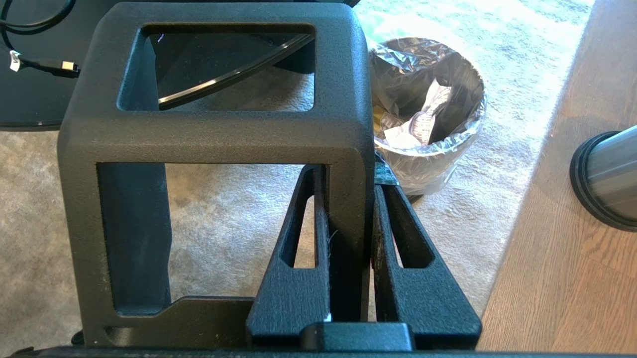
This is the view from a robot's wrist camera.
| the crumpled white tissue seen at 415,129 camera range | 53.2 cm |
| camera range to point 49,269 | 68.1 cm |
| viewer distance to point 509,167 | 70.9 cm |
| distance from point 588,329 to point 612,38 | 71.6 cm |
